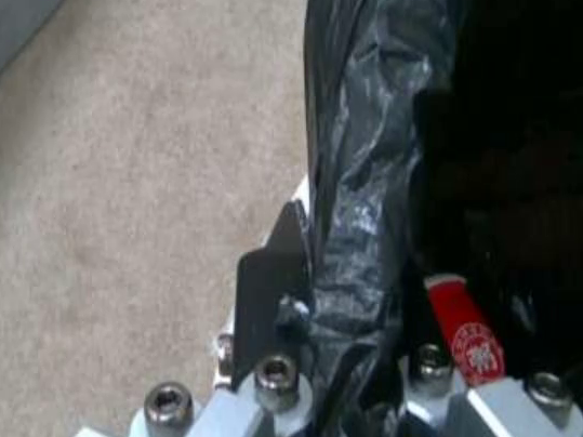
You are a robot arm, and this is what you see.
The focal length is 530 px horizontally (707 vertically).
Input: What distance is the glossy black bag at pixel (x=379, y=71) from the camera at? Measure in centimetres.
Output: 11.5cm
Input: how far away is point (x=269, y=24) from the camera in this shot
Measure in centimetres.
Output: 60.6cm
Input: what's the gap in depth from point (x=71, y=400) to point (x=89, y=97)
Measure in centimetres.
Output: 14.2cm
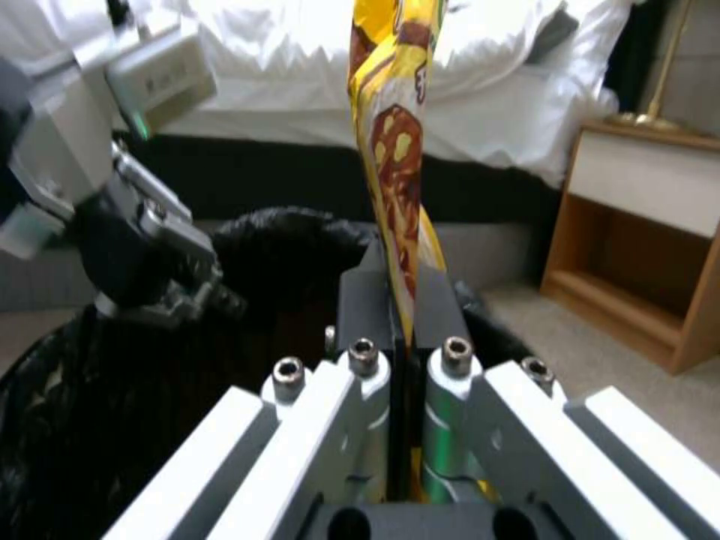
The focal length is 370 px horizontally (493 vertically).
Input: What distance is point (x=284, y=125) from the camera at? Measure in centimetres.
Output: 70.1cm
Input: how far away is point (x=229, y=112) from the camera in this shot
Measure in centimetres.
Output: 64.9cm
Input: what's the gap in depth from point (x=322, y=88) to point (x=606, y=372)
Measure in centimetres.
Output: 17.0cm
